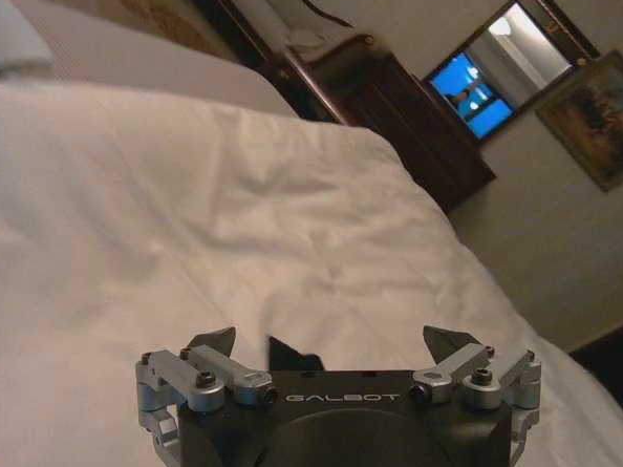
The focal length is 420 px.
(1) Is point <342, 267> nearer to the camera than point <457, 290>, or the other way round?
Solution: Point <342, 267>.
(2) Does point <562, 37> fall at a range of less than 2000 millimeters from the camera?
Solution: No.
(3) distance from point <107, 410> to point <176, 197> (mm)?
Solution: 192 millimeters.
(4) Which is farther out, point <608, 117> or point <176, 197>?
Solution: Point <608, 117>.
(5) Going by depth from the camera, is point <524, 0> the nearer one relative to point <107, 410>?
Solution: No.
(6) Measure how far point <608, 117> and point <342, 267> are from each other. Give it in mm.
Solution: 3292 millimeters.
